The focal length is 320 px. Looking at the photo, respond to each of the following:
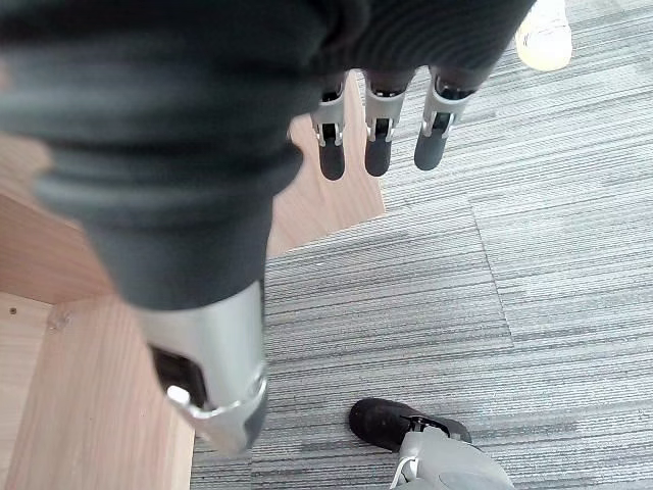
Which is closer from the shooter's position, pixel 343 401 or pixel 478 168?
pixel 343 401

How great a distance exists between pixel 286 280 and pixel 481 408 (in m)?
0.382

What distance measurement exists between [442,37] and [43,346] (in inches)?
25.46

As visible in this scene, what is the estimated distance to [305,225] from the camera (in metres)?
0.567

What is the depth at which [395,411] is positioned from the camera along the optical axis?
478 millimetres

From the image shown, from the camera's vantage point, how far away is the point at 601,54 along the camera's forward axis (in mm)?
656

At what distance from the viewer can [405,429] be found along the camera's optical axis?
1.490 feet

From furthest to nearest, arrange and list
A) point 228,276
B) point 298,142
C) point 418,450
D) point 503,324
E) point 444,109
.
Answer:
point 503,324, point 298,142, point 418,450, point 444,109, point 228,276

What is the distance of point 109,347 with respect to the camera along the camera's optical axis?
48.1 cm

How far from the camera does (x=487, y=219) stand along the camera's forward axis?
0.590 meters

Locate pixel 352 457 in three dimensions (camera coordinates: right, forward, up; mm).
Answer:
(64, 499, -302)

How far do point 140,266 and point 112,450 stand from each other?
19.87 inches

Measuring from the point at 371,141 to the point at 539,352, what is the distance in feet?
1.619

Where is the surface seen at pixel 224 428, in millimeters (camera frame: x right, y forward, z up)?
(-21, 80, -41)

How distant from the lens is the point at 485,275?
0.554 meters

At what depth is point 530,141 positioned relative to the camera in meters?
0.629

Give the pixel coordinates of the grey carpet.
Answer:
[530, 306]

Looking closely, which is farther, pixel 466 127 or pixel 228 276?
pixel 466 127
